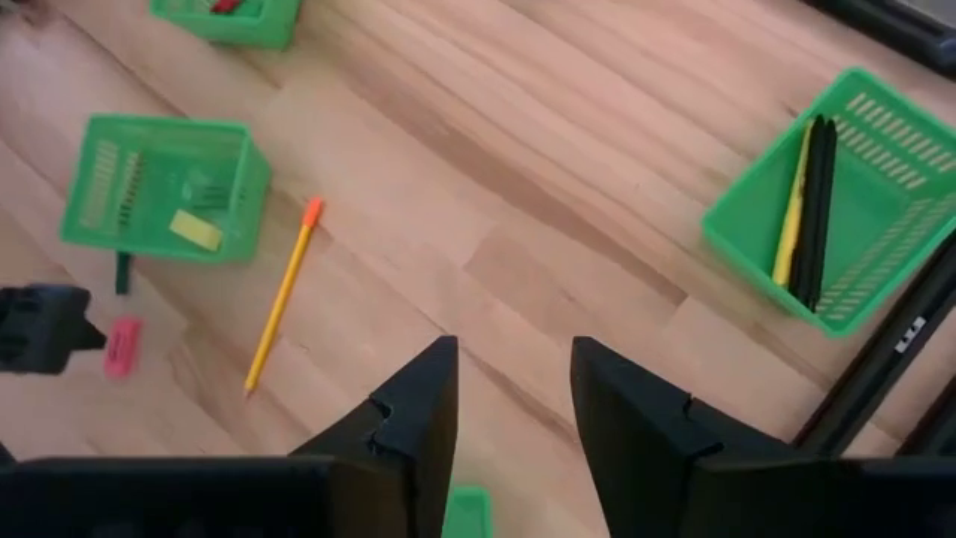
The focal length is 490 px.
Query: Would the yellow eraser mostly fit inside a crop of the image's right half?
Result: no
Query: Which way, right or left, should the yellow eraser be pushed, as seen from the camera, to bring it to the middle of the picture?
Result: right
